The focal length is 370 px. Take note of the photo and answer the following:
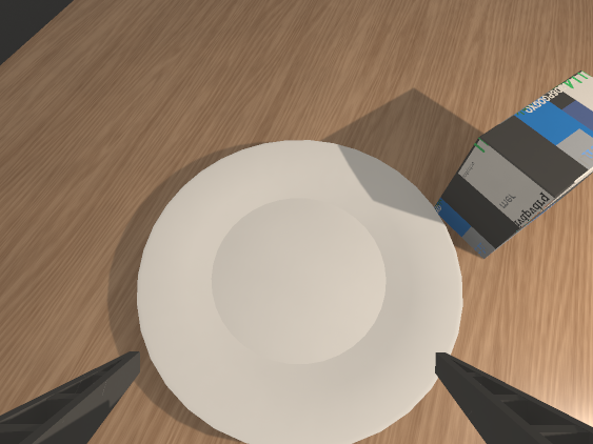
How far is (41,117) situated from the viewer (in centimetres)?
38.4

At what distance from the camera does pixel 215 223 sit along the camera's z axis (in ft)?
1.025

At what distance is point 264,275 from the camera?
295mm

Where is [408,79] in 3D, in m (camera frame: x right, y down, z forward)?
(0.123, -0.158, 0.405)

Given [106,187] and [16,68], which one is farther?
[16,68]

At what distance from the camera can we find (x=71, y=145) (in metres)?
0.365

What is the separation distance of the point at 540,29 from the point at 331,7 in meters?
0.254

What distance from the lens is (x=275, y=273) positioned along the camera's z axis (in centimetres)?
29.5

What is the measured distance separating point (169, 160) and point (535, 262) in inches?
13.28

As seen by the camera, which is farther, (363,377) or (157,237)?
(157,237)

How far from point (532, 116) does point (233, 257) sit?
0.789 ft

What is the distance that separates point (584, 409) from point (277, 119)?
0.342 meters

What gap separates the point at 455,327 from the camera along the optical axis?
25.6 centimetres

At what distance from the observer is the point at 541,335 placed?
276 millimetres

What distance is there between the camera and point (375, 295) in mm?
286

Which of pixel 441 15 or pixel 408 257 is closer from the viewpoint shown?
pixel 408 257

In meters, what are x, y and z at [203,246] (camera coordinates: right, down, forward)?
(-0.077, 0.021, 0.303)
